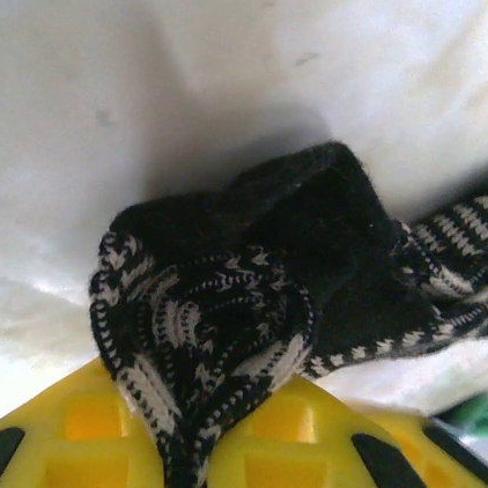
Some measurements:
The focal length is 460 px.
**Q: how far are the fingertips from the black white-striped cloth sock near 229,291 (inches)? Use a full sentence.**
The straight-line distance between the gripper tips and the black white-striped cloth sock near 229,291 is 1.1 in.

